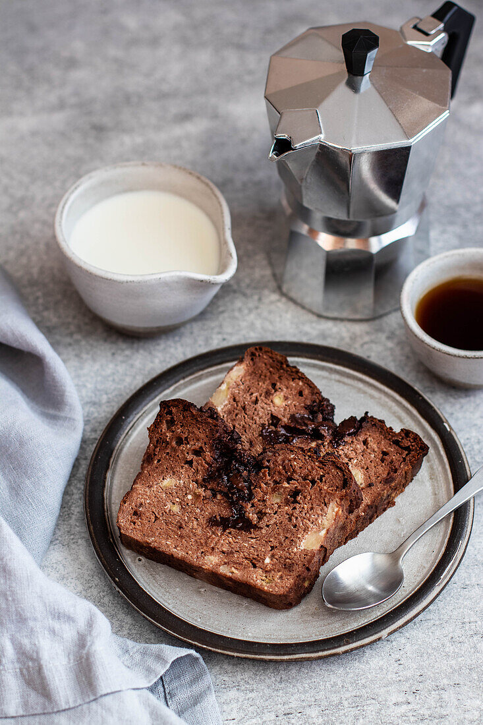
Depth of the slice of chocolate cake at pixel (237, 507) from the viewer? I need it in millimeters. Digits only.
557
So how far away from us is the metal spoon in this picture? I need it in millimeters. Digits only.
557
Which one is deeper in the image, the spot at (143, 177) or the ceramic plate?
spot at (143, 177)
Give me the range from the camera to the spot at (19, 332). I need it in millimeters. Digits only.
621
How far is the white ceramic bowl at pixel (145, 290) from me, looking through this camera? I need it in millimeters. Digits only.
606
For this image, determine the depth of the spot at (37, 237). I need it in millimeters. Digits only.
736
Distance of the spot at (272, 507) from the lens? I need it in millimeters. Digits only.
554
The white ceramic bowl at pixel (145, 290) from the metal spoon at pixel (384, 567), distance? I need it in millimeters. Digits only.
204
